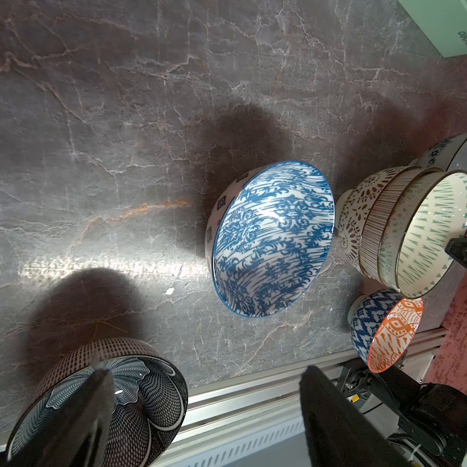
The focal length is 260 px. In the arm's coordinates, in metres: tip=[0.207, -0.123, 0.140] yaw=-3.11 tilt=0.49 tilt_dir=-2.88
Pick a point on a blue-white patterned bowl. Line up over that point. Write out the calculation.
Blue-white patterned bowl: pixel (272, 219)
Where the gripper would land: (127, 246)
Offset right in the picture ≈ 0.130 m
Offset up in the picture ≈ 0.004 m
Picture right, in the arm's axes = (cos(yaw), sin(yaw)) = (cos(-3.11), sin(-3.11)) = (-1.000, -0.032)
Picture up, in the arm's axes = (-sin(yaw), cos(yaw)) = (0.032, -1.000)
Move = offset right · picture right + offset up · picture up = 0.130 · (-1.000, -0.032) + 0.004 · (0.032, -1.000) = (-0.130, -0.008) m
Target = tip + move = (0.207, -0.123) + (-0.130, -0.008) = (0.077, -0.131) m
Length of the move = √((-0.130)² + (-0.008)²) = 0.130 m
Lined up to begin with (within 0.02 m)? 0.130 ≥ 0.02, so no
